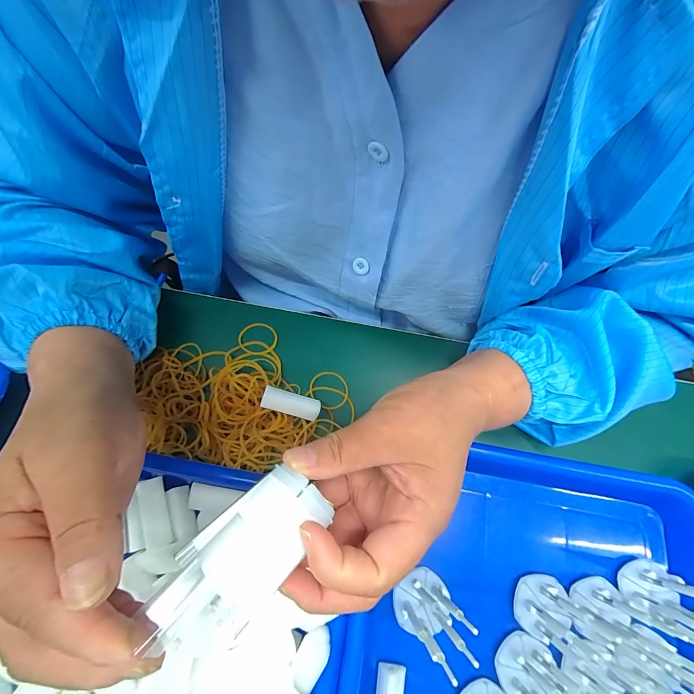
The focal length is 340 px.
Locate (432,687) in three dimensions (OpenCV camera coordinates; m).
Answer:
(0.056, 0.224, 0.224)

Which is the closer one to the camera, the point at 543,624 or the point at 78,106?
the point at 78,106

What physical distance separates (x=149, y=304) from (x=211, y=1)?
18.9cm

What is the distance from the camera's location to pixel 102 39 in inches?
6.38

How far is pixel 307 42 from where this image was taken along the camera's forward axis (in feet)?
0.537

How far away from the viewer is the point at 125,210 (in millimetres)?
274

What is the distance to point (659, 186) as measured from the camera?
0.157m

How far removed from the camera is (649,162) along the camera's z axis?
15.6 cm

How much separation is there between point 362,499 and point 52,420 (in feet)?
0.505

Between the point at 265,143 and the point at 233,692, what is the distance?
32.7 centimetres

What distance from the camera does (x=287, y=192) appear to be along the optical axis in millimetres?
217

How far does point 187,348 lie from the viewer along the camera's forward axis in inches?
11.74

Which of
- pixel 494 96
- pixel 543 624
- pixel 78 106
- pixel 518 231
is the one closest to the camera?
pixel 494 96

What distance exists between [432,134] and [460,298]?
4.38 inches

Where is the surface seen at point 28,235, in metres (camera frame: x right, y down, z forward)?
(-0.221, -0.077, 0.236)

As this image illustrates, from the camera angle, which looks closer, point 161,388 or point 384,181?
point 384,181

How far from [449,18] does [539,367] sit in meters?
0.190

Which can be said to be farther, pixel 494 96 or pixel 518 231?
pixel 518 231

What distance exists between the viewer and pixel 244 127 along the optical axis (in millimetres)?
197

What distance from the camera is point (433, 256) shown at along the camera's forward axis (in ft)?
0.706

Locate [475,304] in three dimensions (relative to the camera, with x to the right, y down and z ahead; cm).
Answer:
(9.6, -3.2, 25.5)

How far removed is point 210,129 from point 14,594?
0.223m

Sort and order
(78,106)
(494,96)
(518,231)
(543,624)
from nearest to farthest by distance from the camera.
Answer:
(494,96) < (518,231) < (78,106) < (543,624)
